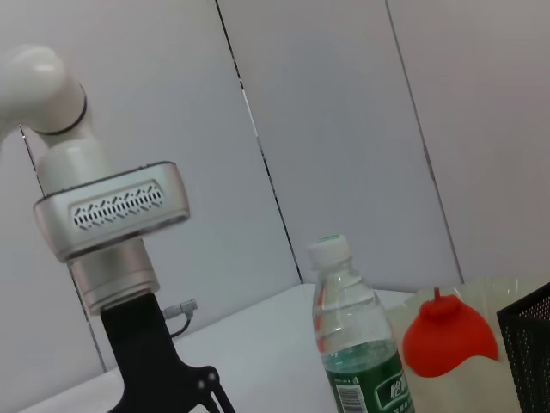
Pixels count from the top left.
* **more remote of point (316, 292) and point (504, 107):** Point (504, 107)
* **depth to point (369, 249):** 85 centimetres
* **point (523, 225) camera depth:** 61 centimetres
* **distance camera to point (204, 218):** 95 centimetres
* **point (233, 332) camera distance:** 86 centimetres
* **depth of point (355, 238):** 87 centimetres
